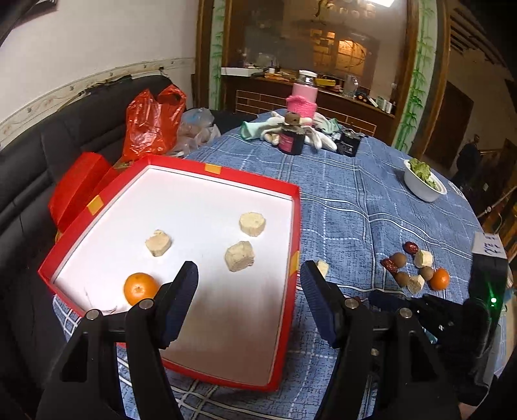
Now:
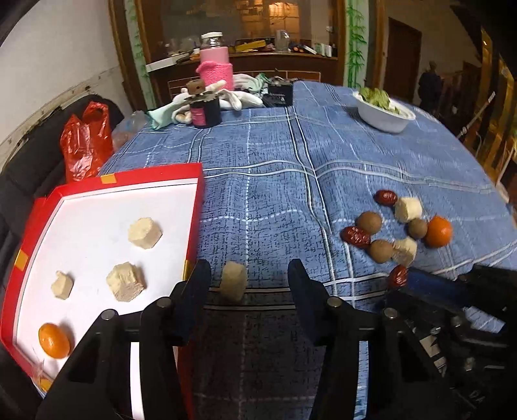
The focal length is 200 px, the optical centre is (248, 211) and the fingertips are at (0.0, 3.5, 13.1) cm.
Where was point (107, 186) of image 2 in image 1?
[209, 174]
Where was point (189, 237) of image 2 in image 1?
[292, 238]
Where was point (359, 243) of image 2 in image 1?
[390, 270]
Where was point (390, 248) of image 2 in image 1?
[408, 279]
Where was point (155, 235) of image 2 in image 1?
[262, 228]
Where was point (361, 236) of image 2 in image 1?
[392, 266]
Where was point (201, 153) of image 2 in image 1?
[289, 176]
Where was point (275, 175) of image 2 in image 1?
[343, 212]
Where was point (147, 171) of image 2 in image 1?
[252, 176]
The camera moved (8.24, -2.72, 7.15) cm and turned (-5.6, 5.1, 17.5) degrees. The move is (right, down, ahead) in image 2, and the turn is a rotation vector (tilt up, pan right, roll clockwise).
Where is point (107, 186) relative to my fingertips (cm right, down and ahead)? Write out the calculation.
Same point in image 1: (209, 174)
Lens distortion: too large to triangulate
Estimated depth: about 21.8 cm
Right of the camera: about -19.1 cm
Down from the camera: about -3.4 cm
From the fingertips = (right, down, depth) - fingertips = (-19.1, -3.4, 21.8) - (0.0, 3.5, 13.1) = (-19.1, -6.9, 8.7) cm
Between the fingers? no
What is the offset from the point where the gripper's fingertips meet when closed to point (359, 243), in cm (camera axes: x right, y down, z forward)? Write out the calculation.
Same point in image 1: (390, 270)
Lens distortion: large, but it has little effect on this depth
Corrected for the turn = (390, 270) rotated by (5.6, -5.1, -17.5) degrees = (371, 208)
Shift in y = 208 - 243 = -35 px
Pixels from centre = 208 - 211 = -3 px
Depth = (focal length * move down - pixels from centre * move ahead) / shift = (200 * (-2.72) - (-3) * 7.15) / (-35) = (-544 - (-21.45)) / (-35) = -522.55 / (-35) = 14.9 cm
Right of the camera: about 9.3 cm
Down from the camera: about 2.7 cm
From the fingertips = (right, down, depth) - fingertips = (9.3, 2.7, 14.9) - (0.0, 3.5, 13.1) = (9.3, -0.8, 1.8) cm
Between the fingers? no
